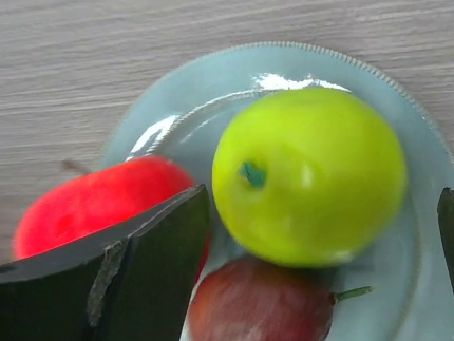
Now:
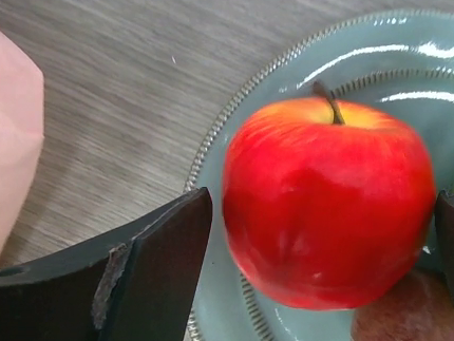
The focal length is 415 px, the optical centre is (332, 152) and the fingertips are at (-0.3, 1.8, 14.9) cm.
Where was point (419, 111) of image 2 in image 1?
[212, 130]
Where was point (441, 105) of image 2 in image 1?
[225, 118]
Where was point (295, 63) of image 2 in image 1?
[113, 150]
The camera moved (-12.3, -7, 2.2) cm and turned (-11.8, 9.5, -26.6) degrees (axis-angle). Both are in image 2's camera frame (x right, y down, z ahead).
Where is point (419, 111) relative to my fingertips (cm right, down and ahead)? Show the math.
Same point in image 1: (212, 130)
Lens distortion: small
With the camera's turn undone = (212, 130) rotated by (11.8, -9.5, 26.6) degrees = (174, -34)
Disparity in x = 174 − 419 = -245 px
Pixels from centre = 174 − 332 = -158 px
Depth = (focal length × move right − pixels from centre × move ahead) / disparity = (415 × (-12.3) − (-158) × 2.2) / (-245) = (-5104.5 − (-347.6)) / (-245) = -4756.9 / (-245) = 19.4 cm
Right of the camera = (x − centre x) × depth / focal length = (419 − 332) × 19.4 / 415 = 4.1 cm
Down from the camera = (y − centre y) × depth / focal length = (111 − 152) × 19.4 / 415 = -1.9 cm
From the fingertips = (right, down, depth) − fingertips = (4.1, -1.9, 19.4) − (-0.3, 1.8, 14.9) = (4.4, -3.7, 4.5) cm
If I closed now, would that point be between the fingertips? no
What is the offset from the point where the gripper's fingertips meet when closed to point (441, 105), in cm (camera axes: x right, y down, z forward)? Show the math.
Same point in image 1: (225, 118)
Lens distortion: small
With the camera's turn undone = (225, 118) rotated by (11.8, -9.5, 26.6) degrees = (193, -39)
Disparity in x = 193 − 441 = -248 px
Pixels from centre = 193 − 332 = -139 px
Depth = (focal length × move right − pixels from centre × move ahead) / disparity = (415 × (-12.3) − (-139) × 2.2) / (-248) = (-5104.5 − (-305.8)) / (-248) = -4798.7 / (-248) = 19.3 cm
Right of the camera = (x − centre x) × depth / focal length = (441 − 332) × 19.3 / 415 = 5.1 cm
Down from the camera = (y − centre y) × depth / focal length = (105 − 152) × 19.3 / 415 = -2.2 cm
From the fingertips = (right, down, depth) − fingertips = (5.1, -2.2, 19.3) − (-0.3, 1.8, 14.9) = (5.4, -4.0, 4.4) cm
If I closed now, would that point be between the fingertips? no
